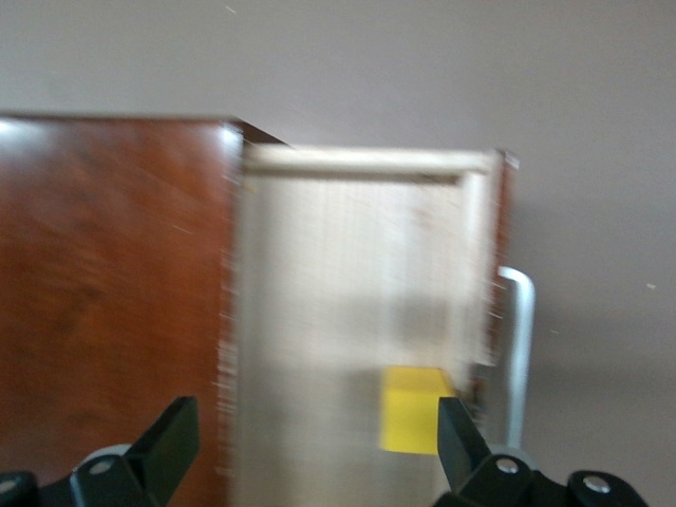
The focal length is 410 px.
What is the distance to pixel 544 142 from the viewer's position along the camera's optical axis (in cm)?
41.2

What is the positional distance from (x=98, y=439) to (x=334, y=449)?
0.615ft

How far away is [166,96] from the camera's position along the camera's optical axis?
0.471 m

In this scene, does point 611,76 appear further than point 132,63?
No

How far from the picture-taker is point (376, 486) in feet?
1.193

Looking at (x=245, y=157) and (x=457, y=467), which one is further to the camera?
(x=245, y=157)

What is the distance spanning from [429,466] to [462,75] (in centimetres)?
37.6

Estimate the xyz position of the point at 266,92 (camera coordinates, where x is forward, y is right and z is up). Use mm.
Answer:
(451, -83, 183)

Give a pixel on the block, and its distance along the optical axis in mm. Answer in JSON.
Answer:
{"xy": [412, 408], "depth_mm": 299}

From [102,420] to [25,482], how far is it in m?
0.212

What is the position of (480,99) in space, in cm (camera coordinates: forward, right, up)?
(41.7, 14.2, 16.2)

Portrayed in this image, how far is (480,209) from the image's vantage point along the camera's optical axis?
11.58 inches

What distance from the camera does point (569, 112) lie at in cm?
40.5

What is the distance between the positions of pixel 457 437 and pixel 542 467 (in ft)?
1.367

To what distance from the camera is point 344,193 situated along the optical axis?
1.085 feet

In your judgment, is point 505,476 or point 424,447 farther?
point 424,447

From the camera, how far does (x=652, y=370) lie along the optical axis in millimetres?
418

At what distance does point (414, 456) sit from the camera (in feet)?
1.163
